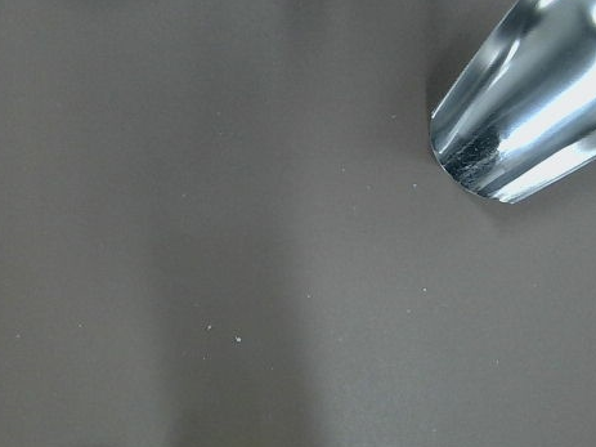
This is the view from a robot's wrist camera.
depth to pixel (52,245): 0.375 metres
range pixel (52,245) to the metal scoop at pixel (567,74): 0.318 metres
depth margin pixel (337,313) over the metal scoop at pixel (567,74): 0.048 metres
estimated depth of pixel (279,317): 0.365 metres
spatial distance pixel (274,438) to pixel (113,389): 0.105 metres
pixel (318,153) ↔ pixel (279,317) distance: 0.102 metres
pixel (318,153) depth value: 0.355 metres
